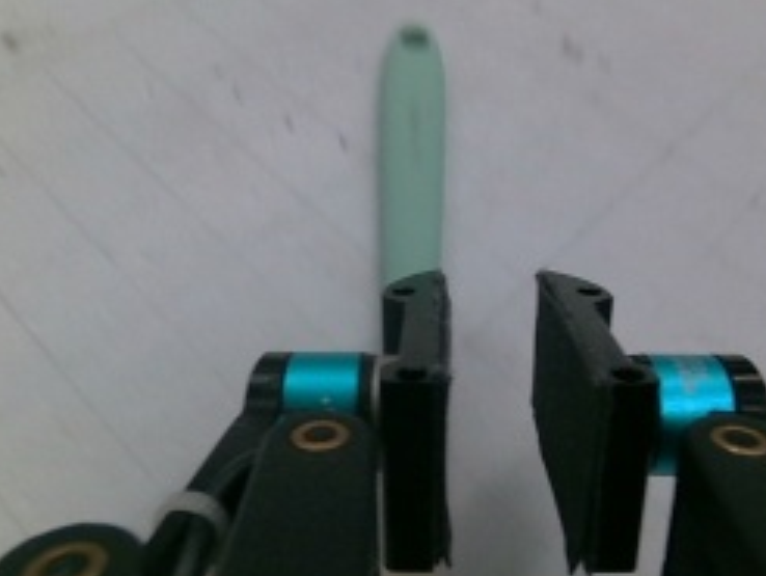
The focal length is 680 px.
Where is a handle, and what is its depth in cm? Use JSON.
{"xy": [415, 144], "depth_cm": 15.8}
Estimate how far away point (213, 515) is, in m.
0.067
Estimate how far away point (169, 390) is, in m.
0.122
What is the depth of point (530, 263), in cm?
14.5
